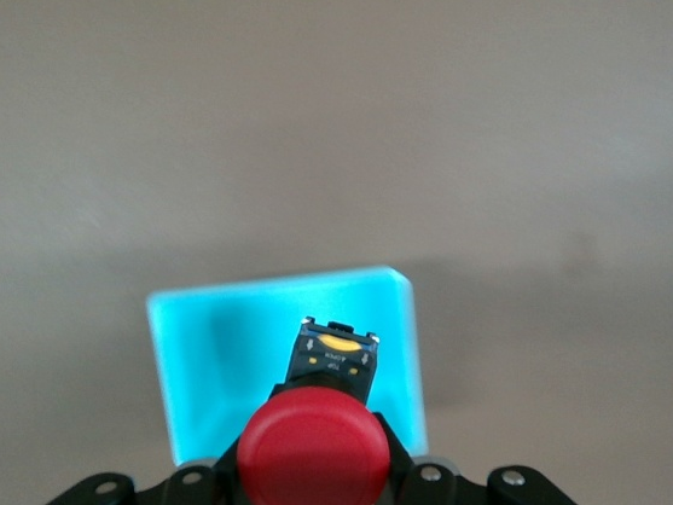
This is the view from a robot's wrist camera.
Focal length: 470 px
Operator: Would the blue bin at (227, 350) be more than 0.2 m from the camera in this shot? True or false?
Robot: true
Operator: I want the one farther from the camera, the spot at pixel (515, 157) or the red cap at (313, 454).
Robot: The spot at pixel (515, 157) sits farther back.
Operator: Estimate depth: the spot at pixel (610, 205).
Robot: Close to 0.312 m.
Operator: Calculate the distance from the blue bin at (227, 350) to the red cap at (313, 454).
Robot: Approximately 0.226 m.
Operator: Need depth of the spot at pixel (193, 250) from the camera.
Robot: That's 0.329 m.
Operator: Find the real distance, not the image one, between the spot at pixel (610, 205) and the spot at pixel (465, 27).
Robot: I get 0.155 m.
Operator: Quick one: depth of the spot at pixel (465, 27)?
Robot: Maybe 0.304 m.
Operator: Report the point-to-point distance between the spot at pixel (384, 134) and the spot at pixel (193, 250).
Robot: Around 0.154 m.
